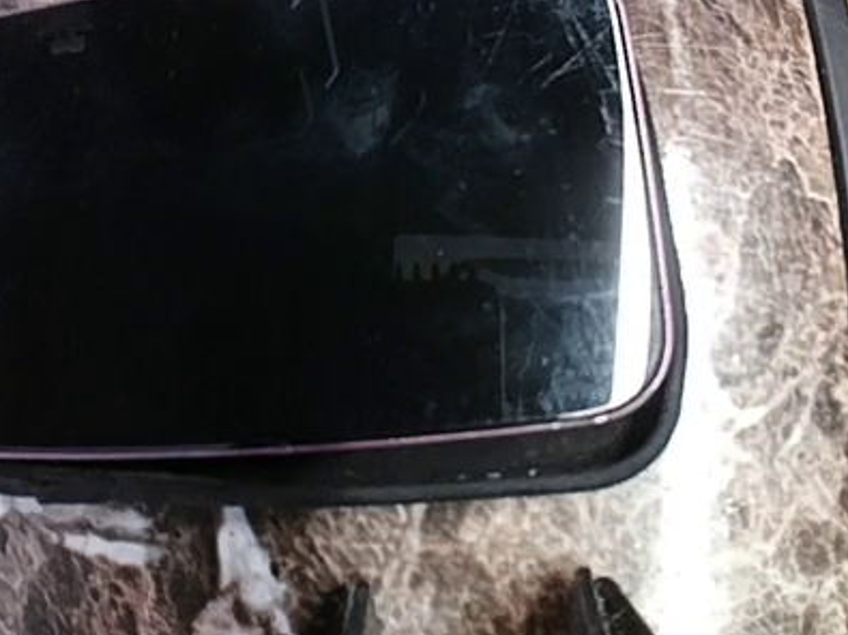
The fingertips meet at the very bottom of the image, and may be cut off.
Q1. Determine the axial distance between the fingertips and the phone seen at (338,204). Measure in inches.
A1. Approx. 1.0 inches

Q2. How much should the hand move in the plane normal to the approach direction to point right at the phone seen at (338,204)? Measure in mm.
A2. Left: 18 millimeters, then up: 50 millimeters

